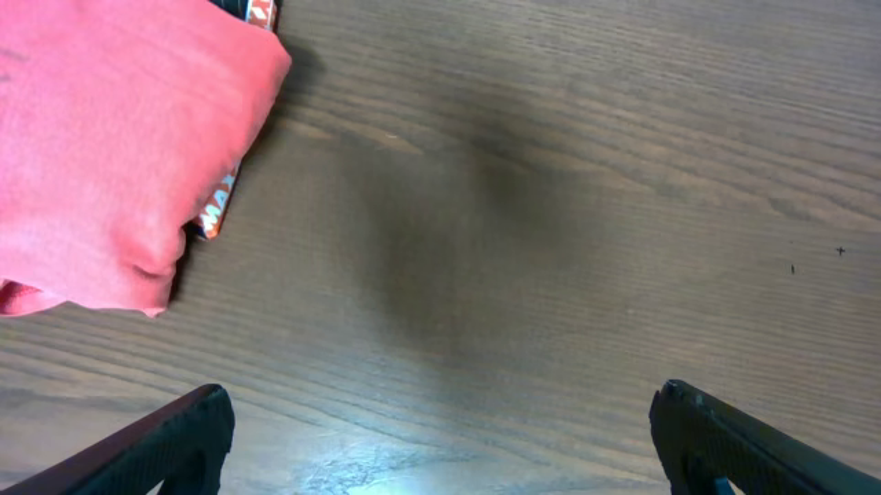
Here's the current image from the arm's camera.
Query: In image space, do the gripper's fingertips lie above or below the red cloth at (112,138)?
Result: below
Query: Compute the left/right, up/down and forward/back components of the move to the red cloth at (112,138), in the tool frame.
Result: 16.6 centimetres left / 2.4 centimetres up / 15.2 centimetres forward
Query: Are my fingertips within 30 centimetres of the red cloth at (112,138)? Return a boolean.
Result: true
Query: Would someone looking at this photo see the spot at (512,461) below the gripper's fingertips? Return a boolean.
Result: true
